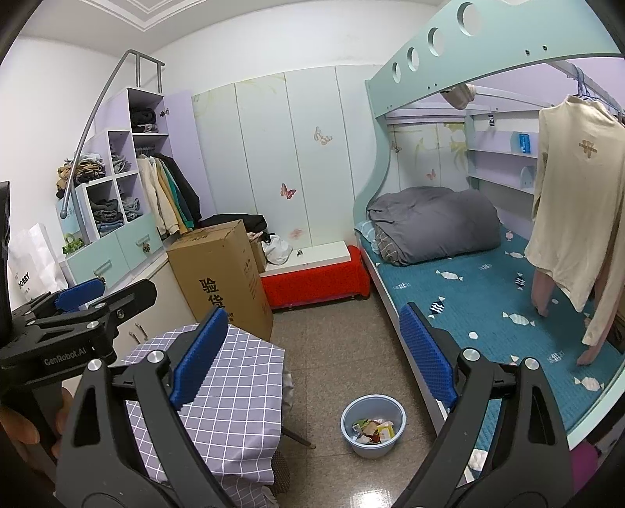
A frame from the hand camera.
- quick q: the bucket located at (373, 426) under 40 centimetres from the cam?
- no
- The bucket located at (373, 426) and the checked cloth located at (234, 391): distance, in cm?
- Somewhere around 70.0 centimetres.
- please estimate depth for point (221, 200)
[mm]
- Close to 1869 millimetres.
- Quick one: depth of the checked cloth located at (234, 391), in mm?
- Somewhere near 464 millimetres.
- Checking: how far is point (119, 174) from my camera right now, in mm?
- It's 1018 millimetres away.
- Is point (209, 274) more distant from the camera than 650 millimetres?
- yes
